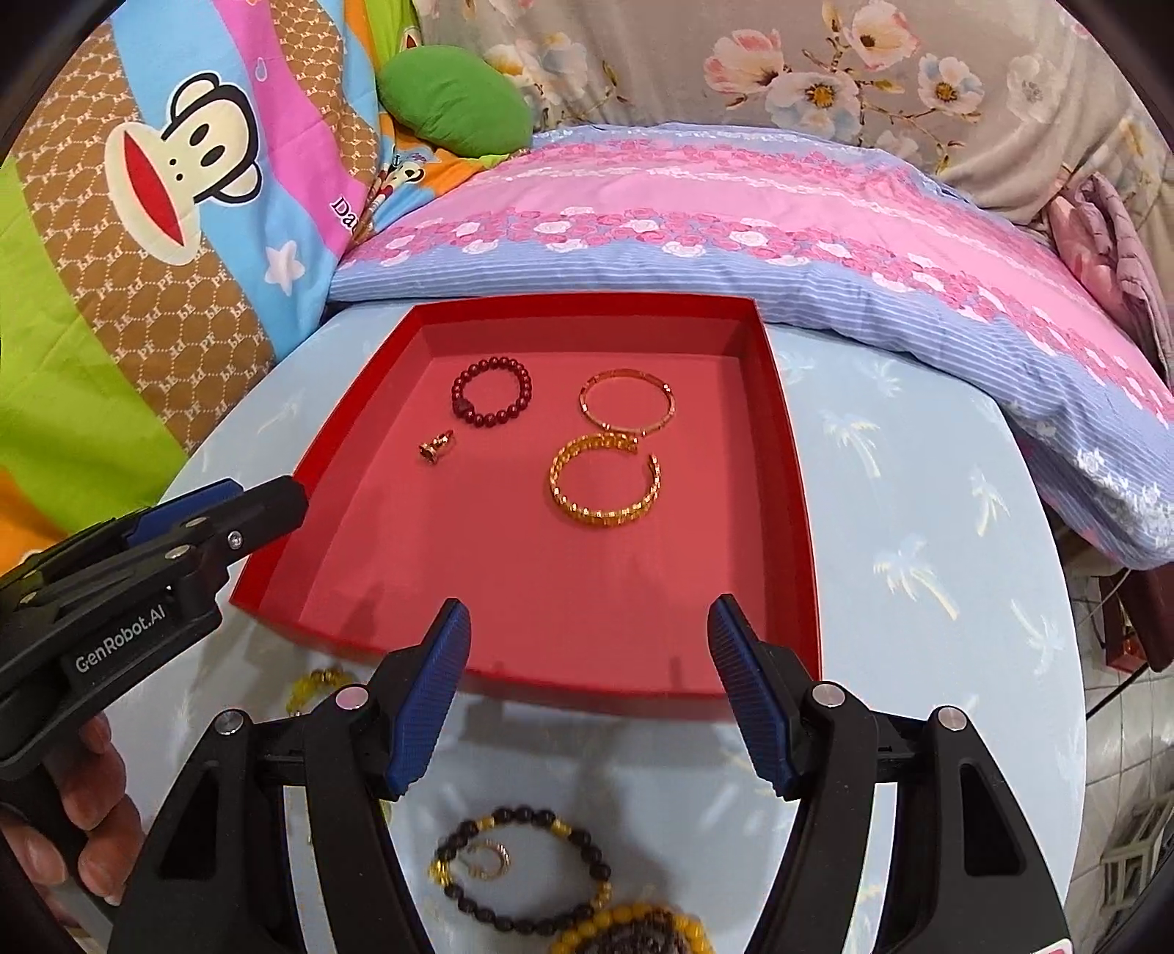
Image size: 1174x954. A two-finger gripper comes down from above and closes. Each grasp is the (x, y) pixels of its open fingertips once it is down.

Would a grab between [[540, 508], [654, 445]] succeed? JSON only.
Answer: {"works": true}

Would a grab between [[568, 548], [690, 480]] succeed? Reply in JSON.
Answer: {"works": false, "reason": "slips"}

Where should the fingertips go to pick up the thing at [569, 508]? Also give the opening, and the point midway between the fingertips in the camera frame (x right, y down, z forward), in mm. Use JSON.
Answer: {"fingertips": [[531, 488], [678, 470]], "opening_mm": 77, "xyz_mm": [8, -7, 236]}

